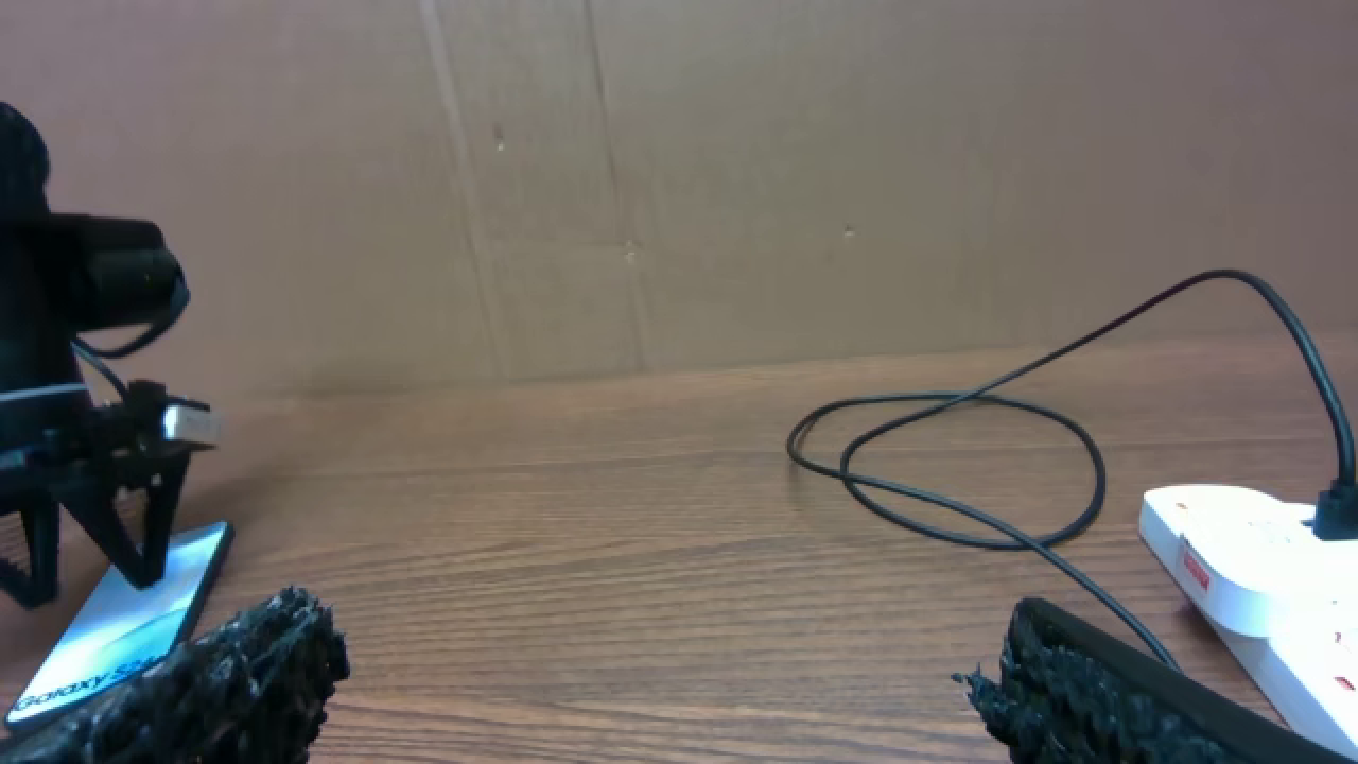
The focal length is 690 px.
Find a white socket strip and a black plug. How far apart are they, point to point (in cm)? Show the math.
White socket strip: at (1265, 576), depth ≈ 26.2 cm
Black plug: at (1337, 506), depth ≈ 26.8 cm
Offset in the image plane ≈ 4.2 cm
Depth offset = 26.8 - 26.2 = 0.6 cm
Distance = √(offset in the image plane² + depth offset²) = √(4.2² + 0.6²) = 4.2 cm
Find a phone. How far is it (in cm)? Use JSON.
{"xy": [134, 622], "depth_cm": 40.1}
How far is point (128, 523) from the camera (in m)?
0.400
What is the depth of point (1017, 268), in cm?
56.2
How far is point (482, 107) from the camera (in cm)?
58.3
